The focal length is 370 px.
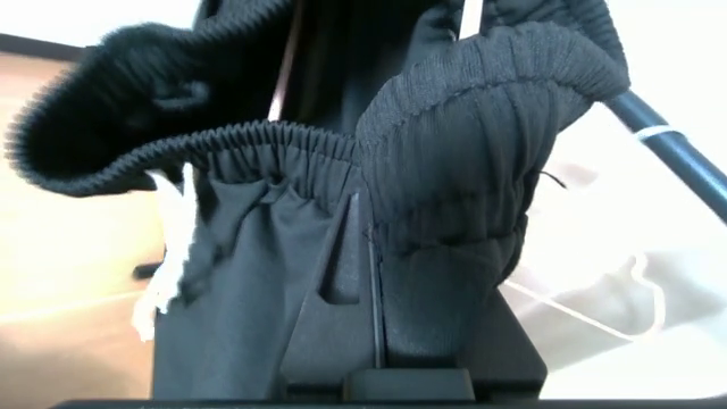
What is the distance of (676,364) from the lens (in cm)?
49.5

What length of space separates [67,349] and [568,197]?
1293 millimetres

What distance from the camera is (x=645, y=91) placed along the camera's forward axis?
0.498 meters

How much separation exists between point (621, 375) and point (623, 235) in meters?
0.211

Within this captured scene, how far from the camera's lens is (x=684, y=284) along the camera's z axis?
1.581 ft

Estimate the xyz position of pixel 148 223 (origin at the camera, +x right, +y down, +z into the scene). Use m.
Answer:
(-0.775, 0.059, 1.331)

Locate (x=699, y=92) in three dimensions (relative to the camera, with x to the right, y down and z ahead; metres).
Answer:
(0.423, -0.144, 0.454)

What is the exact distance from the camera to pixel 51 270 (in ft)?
3.603

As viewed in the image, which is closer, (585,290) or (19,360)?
(585,290)

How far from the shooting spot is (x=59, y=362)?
989mm

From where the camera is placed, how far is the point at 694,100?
45.8 cm

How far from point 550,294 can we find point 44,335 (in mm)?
1278

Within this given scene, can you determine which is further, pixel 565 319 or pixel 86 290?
pixel 86 290

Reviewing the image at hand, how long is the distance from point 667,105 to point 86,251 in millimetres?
1496

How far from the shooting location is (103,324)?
1.088 metres

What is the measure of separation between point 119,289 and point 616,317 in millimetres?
1313

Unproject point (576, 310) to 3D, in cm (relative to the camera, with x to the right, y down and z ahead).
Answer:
(35.6, 17.2, 60.6)

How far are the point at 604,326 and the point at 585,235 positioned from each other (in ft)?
0.462

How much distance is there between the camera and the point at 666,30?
474 millimetres

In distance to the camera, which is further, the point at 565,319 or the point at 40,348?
the point at 40,348

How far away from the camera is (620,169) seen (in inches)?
20.83
